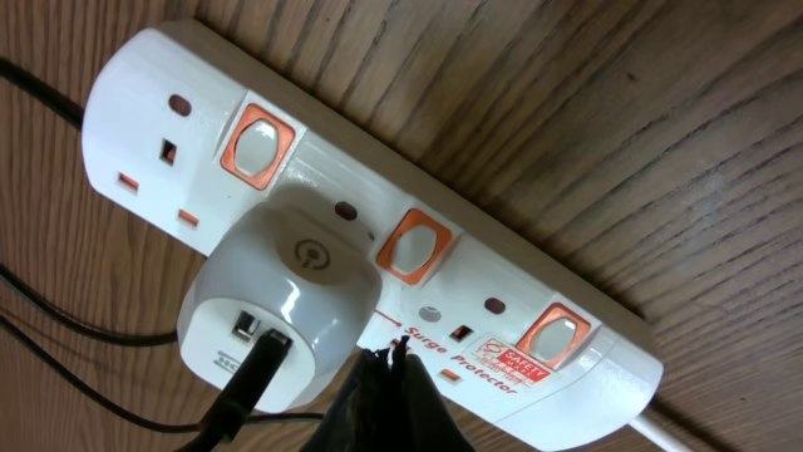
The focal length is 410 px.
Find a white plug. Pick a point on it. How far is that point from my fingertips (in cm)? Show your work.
Where the fingertips would meet: pixel (396, 373), depth ≈ 9.5 cm
White plug: pixel (285, 281), depth ≈ 9.6 cm
Ahead = object depth − fingertip depth = 9.6 − 9.5 = 0.1 cm
Right of the fingertips ≈ -2.6 cm
Down from the fingertips ≈ -2.1 cm
Straight-line distance = √(ahead² + right² + down²) = √(0.1² + (-2.6)² + (-2.1)²) = 3.3 cm
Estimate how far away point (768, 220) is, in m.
0.12
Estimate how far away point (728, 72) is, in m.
0.10
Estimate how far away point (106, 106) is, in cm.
11.6
